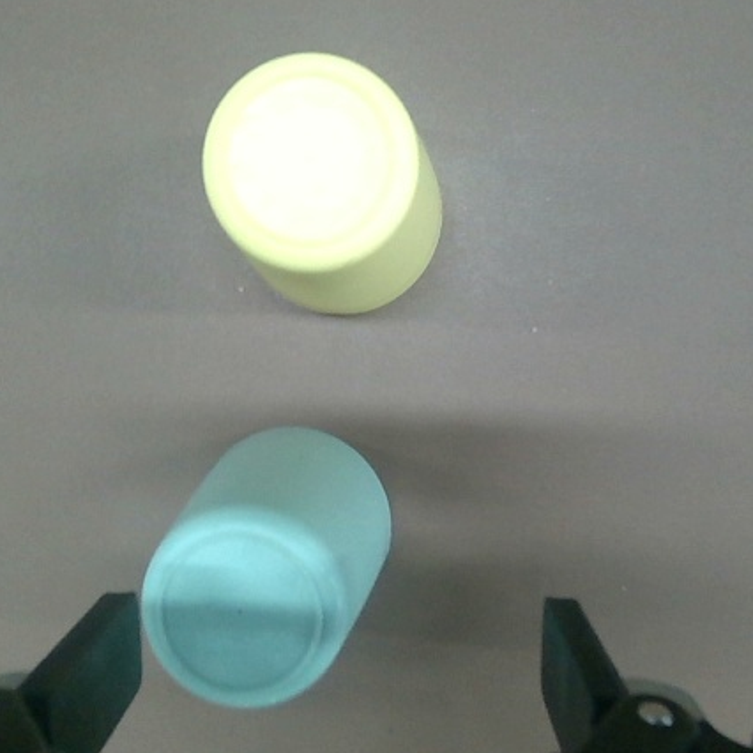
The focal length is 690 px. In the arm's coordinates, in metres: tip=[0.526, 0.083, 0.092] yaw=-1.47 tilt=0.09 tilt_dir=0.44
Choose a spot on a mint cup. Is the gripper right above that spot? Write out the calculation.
Mint cup: pixel (267, 566)
Going straight down, the gripper lands at: (355, 581)
Offset right in the picture ≈ -0.021 m
Offset up in the picture ≈ 0.008 m
Picture right, in the arm's axes = (cos(yaw), sin(yaw)) = (cos(-1.47), sin(-1.47)) = (0.101, -0.995)
Picture up, in the arm's axes = (-sin(yaw), cos(yaw)) = (0.995, 0.101)
Move = offset right * picture right + offset up * picture up = -0.021 * (0.101, -0.995) + 0.008 * (0.995, 0.101) = (0.006, 0.022) m
Target = tip + move = (0.526, 0.083) + (0.006, 0.022) = (0.532, 0.105) m
Distance to move = sqrt(0.006^2 + 0.022^2) = 0.023 m
Lined up (within 0.02 m)? 0.023 >= 0.02, so no
